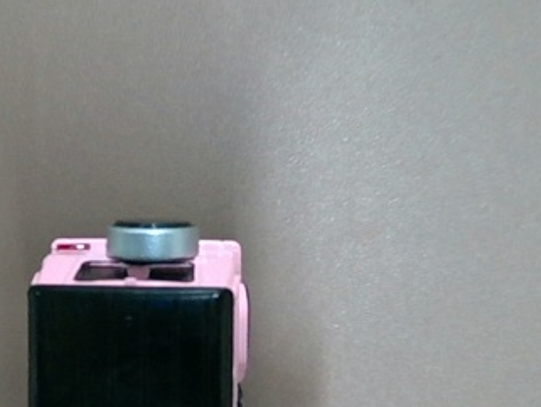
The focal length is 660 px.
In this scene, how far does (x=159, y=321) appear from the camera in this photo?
12.3cm

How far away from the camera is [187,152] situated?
0.629ft

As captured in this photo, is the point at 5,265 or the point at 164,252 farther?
the point at 5,265

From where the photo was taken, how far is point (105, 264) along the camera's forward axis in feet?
0.44

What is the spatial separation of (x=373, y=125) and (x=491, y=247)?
4.9cm

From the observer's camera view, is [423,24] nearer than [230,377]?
No

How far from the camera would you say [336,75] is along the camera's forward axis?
0.19 metres

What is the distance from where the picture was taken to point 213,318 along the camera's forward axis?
12.5 cm

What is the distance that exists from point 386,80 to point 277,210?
4.9 cm

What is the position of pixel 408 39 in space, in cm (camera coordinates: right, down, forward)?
(3.9, -4.7, 19.6)

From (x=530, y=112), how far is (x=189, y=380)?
0.428 feet

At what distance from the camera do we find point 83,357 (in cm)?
12.2

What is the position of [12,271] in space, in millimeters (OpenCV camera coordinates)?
(-78, 20, 188)

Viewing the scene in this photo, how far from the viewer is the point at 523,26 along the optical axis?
19.8 cm

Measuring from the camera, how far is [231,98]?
192 mm

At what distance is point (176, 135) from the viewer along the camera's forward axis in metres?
0.19

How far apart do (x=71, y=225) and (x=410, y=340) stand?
0.346 feet

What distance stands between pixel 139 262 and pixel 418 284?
0.10 metres

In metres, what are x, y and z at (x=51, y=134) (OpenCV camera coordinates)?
(-0.065, -0.021, 0.189)

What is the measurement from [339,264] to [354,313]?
0.01 metres
